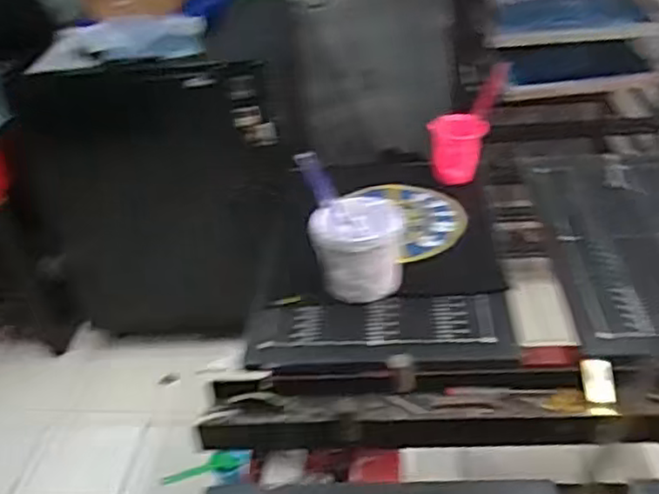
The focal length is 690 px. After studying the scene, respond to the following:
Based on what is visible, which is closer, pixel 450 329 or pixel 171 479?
pixel 450 329

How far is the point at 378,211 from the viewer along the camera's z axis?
109.9cm

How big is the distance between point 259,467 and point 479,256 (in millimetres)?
496

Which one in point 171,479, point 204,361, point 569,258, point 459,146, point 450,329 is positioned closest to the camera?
point 450,329

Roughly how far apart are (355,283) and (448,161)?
17.64 inches

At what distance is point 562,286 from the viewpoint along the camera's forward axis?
3.496 feet

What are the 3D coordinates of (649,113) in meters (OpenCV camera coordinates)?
(1.165, -0.486, 2.452)

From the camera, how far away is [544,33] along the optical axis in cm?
208.7

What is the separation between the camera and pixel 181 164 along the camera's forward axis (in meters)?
2.570

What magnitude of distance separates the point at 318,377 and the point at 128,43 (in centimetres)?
158.3

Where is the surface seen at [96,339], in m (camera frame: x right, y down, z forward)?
(-0.869, 0.346, 2.603)

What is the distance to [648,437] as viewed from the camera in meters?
0.825

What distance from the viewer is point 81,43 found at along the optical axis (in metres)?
2.080

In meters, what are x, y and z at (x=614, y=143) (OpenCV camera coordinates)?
(1.118, -0.405, 2.654)

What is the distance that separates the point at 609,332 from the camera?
96.8cm

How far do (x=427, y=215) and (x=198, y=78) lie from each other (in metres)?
0.869

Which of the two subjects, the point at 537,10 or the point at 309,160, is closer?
the point at 309,160

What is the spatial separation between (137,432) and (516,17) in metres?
1.776

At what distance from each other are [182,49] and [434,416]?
1.677 meters

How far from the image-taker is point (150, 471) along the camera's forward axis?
6.599 ft

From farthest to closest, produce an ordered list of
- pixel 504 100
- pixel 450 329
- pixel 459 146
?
1. pixel 504 100
2. pixel 459 146
3. pixel 450 329

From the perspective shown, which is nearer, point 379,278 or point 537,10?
point 379,278

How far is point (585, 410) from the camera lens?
85.8cm
